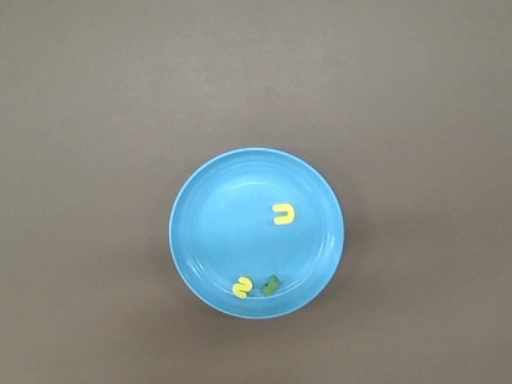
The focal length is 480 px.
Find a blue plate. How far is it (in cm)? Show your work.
Position in the image: (226, 236)
Edges: (169, 233), (343, 233)
Apparent size = 343 - 169 = 174 px
True size ≈ 19.7 cm
Depth = focal length × true size / apparent size = 480 × 19.7 / 174 = 54.3 cm
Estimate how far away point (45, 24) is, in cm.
53.7
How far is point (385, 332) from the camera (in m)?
0.587
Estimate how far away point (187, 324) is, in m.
0.592
